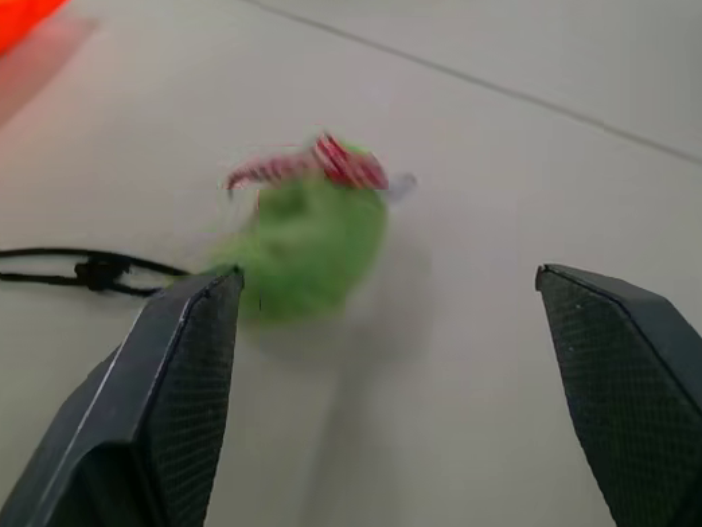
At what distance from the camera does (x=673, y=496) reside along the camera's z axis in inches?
2.51

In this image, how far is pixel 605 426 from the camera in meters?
0.078

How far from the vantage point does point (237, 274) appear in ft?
0.330

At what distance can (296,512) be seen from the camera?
12.4cm

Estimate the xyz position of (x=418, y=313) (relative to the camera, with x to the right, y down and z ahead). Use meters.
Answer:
(0.021, 0.016, 0.169)

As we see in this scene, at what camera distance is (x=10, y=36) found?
23.5cm

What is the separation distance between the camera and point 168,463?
2.45 inches

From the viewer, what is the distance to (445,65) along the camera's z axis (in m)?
0.291

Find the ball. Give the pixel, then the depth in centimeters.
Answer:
(314, 248), 14.4 centimeters

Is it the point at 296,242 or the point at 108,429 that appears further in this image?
the point at 296,242

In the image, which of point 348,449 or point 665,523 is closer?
point 665,523

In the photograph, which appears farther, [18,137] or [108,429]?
[18,137]

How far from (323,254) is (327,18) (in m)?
0.217

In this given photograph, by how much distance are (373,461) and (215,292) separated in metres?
0.075

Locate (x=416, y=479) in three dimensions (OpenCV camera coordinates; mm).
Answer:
(16, 54, 135)

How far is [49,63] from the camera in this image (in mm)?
242

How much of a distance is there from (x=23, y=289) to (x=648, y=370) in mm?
165
